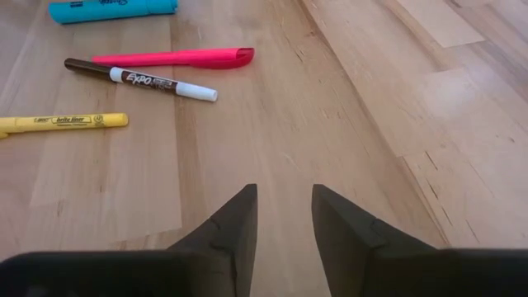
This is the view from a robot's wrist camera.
> If the yellow marker at 61,121 were moved halfway toward the brown-and-white Expo marker at 141,80, would it then be left of the brown-and-white Expo marker at 141,80 in the camera's view?
Yes.
> After releasing the pink marker at 178,57, which way in the camera image should the wrist move to get to the yellow marker at 61,121, left or right?
Left.
